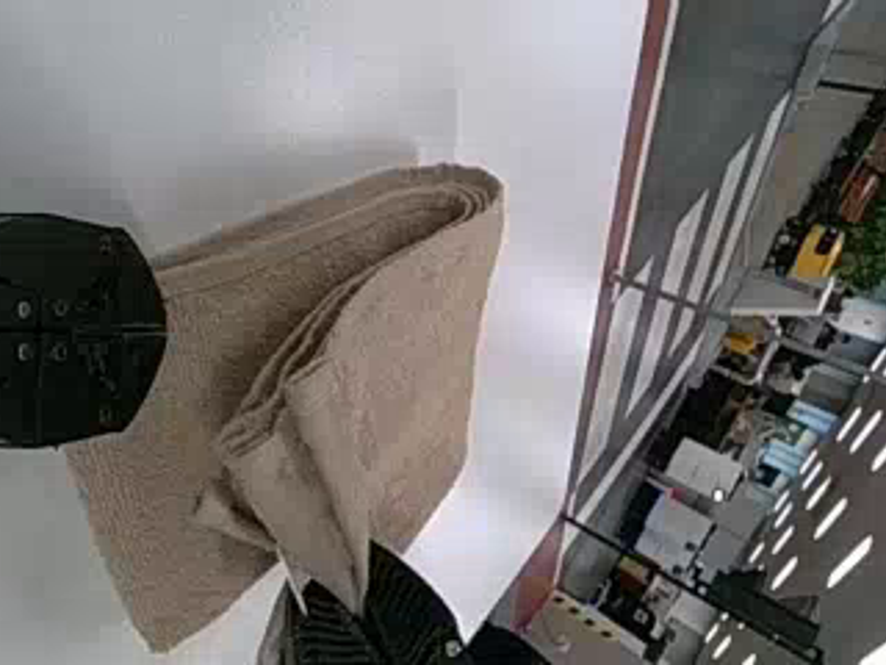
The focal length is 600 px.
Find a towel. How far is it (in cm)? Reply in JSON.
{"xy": [286, 455], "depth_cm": 20.2}
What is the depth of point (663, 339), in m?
5.23
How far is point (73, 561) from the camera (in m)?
0.23
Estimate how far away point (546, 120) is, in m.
0.37
